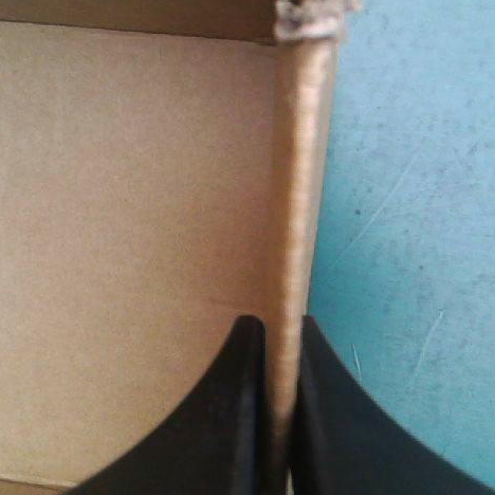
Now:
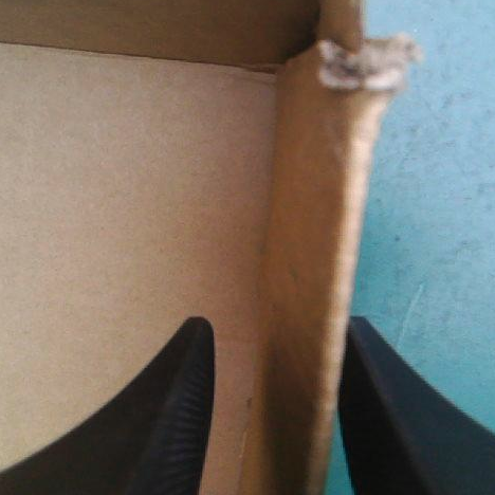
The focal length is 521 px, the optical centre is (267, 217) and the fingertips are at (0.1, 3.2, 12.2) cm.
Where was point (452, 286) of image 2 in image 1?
[469, 315]
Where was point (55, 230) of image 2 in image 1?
[82, 201]
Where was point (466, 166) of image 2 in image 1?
[487, 207]
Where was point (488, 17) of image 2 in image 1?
out of view
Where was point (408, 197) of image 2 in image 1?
[434, 230]
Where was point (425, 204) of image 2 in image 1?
[449, 238]
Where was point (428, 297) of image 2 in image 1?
[447, 324]
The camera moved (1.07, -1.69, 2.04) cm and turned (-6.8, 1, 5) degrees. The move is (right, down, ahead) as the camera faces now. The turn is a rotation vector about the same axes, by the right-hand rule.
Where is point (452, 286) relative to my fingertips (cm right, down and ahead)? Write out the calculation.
Same point in image 1: (469, 315)
Lens distortion: small
Corrected for the turn = (469, 315) rotated by (6.8, -1, -5) degrees = (461, 235)
Disparity in y = 235 − 286 = -51 px
Pixels from centre = 235 − 217 = 18 px
Depth = (focal length × move down − pixels from centre × move ahead) ÷ disparity = (521 × (-1.69) − 18 × 2.04) ÷ (-51) = (-880.49 − 36.72) ÷ (-51) = -917.21 ÷ (-51) = 18.0 cm
Right of the camera = (x − centre x) × depth ÷ focal length = (452 − 267) × 18.0 ÷ 521 = 6.4 cm
Down from the camera = (y − centre y) × depth ÷ focal length = (286 − 217) × 18.0 ÷ 521 = 2.4 cm
From the fingertips = (right, down, depth) − fingertips = (6.4, 2.4, 18.0) − (0.1, 3.2, 12.2) = (6.3, -0.8, 5.8) cm
Would closing now pinch that exact spot? no
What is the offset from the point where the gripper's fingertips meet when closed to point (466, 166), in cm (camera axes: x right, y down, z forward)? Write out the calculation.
Same point in image 1: (487, 207)
Lens distortion: small
Corrected for the turn = (487, 207) rotated by (6.8, -1, -5) degrees = (474, 126)
Disparity in y = 126 − 166 = -40 px
Pixels from centre = 126 − 217 = -91 px
Depth = (focal length × move down − pixels from centre × move ahead) ÷ disparity = (521 × (-1.69) − (-91) × 2.04) ÷ (-40) = (-880.49 − (-185.64)) ÷ (-40) = -694.85 ÷ (-40) = 17.4 cm
Right of the camera = (x − centre x) × depth ÷ focal length = (466 − 267) × 17.4 ÷ 521 = 6.6 cm
Down from the camera = (y − centre y) × depth ÷ focal length = (166 − 217) × 17.4 ÷ 521 = -1.7 cm
From the fingertips = (right, down, depth) − fingertips = (6.6, -1.7, 17.4) − (0.1, 3.2, 12.2) = (6.5, -4.9, 5.2) cm
Would closing now pinch that exact spot? no
